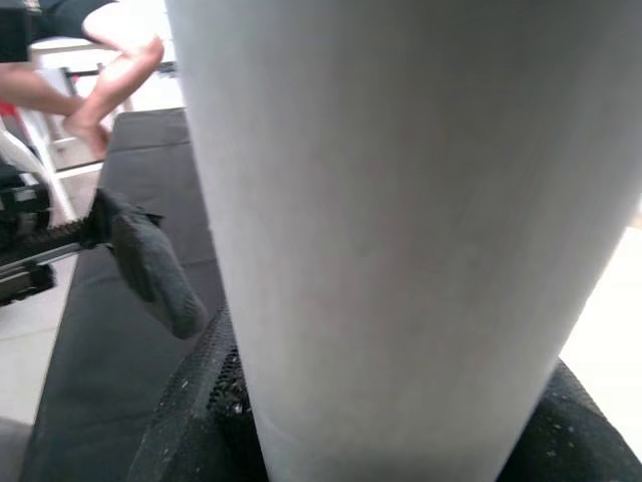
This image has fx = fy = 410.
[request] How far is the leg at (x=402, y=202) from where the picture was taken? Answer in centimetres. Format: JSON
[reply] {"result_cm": 4.5}
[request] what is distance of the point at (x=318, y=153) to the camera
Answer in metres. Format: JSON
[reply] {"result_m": 0.044}
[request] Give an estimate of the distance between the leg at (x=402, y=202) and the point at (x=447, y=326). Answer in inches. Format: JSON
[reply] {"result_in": 0.7}
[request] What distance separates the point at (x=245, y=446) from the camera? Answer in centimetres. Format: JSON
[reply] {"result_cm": 6.4}
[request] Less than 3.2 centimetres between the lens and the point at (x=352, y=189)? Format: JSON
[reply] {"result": false}
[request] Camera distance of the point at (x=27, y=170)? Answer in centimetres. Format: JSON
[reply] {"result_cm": 17.3}
